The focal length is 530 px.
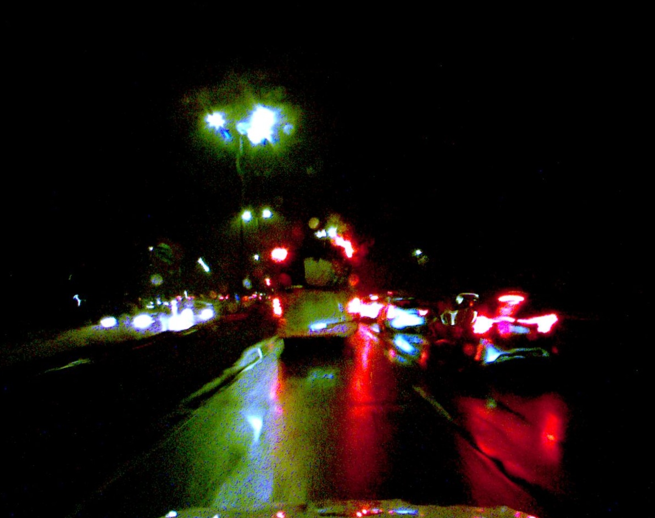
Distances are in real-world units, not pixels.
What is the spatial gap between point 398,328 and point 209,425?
50.7 ft

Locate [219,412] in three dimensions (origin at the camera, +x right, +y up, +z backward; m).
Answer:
(-1.46, -2.04, -7.08)

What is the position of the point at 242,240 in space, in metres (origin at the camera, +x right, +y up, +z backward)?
(-4.26, 0.92, -26.86)

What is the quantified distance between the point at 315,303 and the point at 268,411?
812 cm

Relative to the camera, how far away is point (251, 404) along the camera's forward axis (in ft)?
25.3

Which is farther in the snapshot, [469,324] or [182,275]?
[182,275]

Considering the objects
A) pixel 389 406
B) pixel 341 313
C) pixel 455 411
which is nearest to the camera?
pixel 455 411

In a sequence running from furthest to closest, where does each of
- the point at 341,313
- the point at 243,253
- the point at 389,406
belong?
the point at 243,253 > the point at 341,313 > the point at 389,406

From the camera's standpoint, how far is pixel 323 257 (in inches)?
598

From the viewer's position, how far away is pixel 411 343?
21196 mm

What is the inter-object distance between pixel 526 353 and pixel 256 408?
4.96 metres

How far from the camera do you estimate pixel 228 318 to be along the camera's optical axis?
21959 millimetres

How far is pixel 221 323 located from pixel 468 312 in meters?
12.0

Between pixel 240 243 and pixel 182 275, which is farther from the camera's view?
pixel 240 243

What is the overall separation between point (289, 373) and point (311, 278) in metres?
2.72

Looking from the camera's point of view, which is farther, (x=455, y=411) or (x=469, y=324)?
(x=469, y=324)

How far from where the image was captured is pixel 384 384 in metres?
9.19

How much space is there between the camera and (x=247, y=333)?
2020 cm

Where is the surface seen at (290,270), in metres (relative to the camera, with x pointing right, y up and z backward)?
(-1.03, -0.33, -15.15)

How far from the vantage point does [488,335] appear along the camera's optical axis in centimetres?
954

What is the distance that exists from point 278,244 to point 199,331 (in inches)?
128

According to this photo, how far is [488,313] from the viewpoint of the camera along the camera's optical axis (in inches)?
376

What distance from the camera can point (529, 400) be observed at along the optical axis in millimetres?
7370
